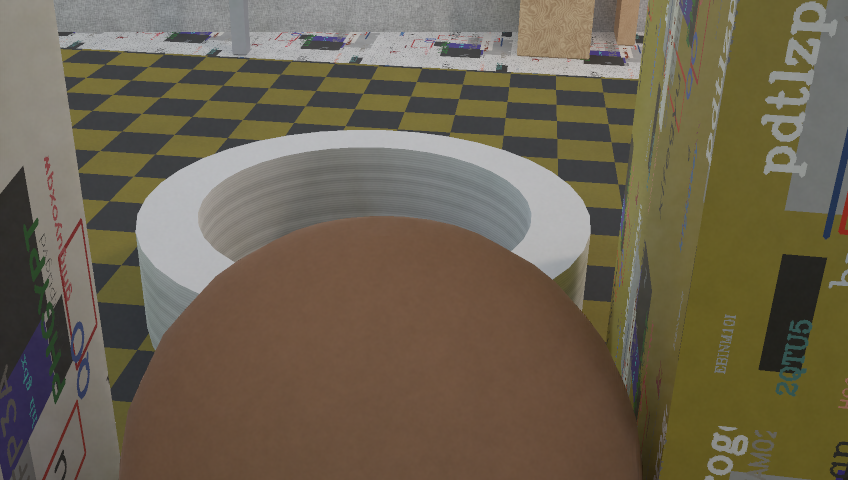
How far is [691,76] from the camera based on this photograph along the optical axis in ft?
0.38

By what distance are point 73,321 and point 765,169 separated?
0.10 meters

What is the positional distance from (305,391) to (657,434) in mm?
46

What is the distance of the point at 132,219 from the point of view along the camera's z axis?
0.891 feet

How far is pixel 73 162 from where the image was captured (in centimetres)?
14.4

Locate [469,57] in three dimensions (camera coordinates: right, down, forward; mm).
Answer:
(123, -493, 2641)

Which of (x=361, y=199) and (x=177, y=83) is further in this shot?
(x=177, y=83)

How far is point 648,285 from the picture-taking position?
5.67 inches

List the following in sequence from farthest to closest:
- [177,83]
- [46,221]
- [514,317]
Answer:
[177,83] > [46,221] > [514,317]

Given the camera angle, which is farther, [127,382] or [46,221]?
[127,382]

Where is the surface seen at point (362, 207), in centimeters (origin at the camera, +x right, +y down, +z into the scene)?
(-1.7, -0.9, 26.7)

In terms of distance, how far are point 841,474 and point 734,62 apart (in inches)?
2.00

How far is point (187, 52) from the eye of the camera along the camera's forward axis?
2.62 m

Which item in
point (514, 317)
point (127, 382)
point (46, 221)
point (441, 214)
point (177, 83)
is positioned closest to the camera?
point (514, 317)

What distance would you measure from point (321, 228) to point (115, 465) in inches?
2.86

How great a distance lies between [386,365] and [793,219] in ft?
0.14

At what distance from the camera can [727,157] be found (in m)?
0.10

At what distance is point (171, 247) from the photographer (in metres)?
0.20

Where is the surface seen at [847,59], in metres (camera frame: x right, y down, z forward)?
(0.040, -0.017, 0.091)

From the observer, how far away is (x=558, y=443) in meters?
0.10

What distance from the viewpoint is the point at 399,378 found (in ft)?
0.33

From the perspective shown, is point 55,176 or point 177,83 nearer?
point 55,176

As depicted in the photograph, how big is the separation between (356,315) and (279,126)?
0.807 feet
